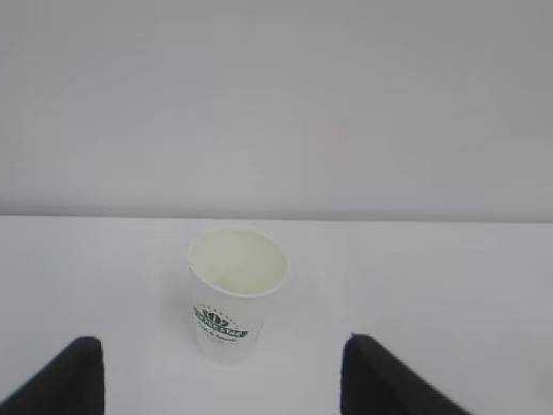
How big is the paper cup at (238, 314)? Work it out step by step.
Real size ≈ 12.9 cm
Edge pixels: (238, 228), (238, 362)
Size in the image = 362 − 228 = 134 px
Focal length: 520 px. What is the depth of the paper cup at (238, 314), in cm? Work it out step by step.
Distance = focal length × real size ÷ size in the image = 520 × 12.9 ÷ 134 = 50.1 cm
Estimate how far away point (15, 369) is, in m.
0.482
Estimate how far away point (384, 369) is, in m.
0.097
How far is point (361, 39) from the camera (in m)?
0.539
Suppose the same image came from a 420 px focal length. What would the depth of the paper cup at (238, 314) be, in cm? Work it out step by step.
Distance = focal length × real size ÷ size in the image = 420 × 12.9 ÷ 134 = 40.4 cm
